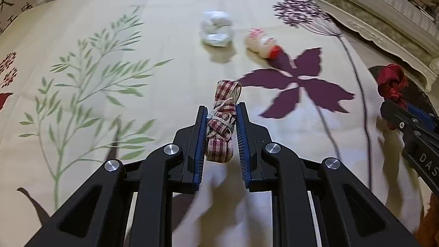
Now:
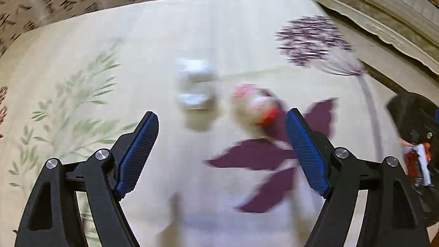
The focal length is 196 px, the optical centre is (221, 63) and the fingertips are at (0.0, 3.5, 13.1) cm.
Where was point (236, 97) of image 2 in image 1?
[251, 38]
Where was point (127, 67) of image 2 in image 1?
[150, 25]
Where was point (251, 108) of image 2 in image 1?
[263, 45]
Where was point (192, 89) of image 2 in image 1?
[216, 31]
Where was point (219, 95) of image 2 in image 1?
[234, 39]
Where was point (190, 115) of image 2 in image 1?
[214, 52]
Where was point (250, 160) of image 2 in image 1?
[264, 82]
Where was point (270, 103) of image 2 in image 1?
[275, 44]
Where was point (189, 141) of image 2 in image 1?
[215, 70]
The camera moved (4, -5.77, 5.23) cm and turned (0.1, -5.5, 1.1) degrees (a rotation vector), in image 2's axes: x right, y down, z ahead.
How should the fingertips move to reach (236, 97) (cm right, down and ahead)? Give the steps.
Match in image 1: (251, 38)
Lens distortion: small
Corrected for the turn = (251, 38) rotated by (-0.1, 5.5, -1.1) degrees = (270, 37)
Shift in y = 37 - 97 = -60 px
Pixels from centre = 37 - 63 = -26 px
Depth = (focal length * move down - pixels from centre * move ahead) / shift = (196 * (-5.77) - (-26) * 5.23) / (-60) = (-1130.92 - (-135.98)) / (-60) = -994.94 / (-60) = 16.6 cm
Right of the camera = (x - centre x) * depth / focal length = (236 - 221) * 16.6 / 196 = 1.3 cm
Down from the camera = (y - centre y) * depth / focal length = (97 - 63) * 16.6 / 196 = 2.9 cm
From the fingertips = (right, down, depth) - fingertips = (1.3, 2.9, 16.6) - (0.0, 3.5, 13.1) = (1.3, -0.6, 3.5) cm
Would the fingertips close on that exact spot? no
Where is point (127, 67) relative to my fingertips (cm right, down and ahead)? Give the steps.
Match in image 1: (150, 25)
Lens distortion: too large to triangulate
Estimated depth ~ 21.9 cm
Right of the camera ~ -11.4 cm
Down from the camera ~ 0.5 cm
From the fingertips = (right, down, depth) - fingertips = (-11.4, 0.5, 21.9) - (0.0, 3.5, 13.1) = (-11.4, -3.0, 8.8) cm
Would the fingertips close on that exact spot? no
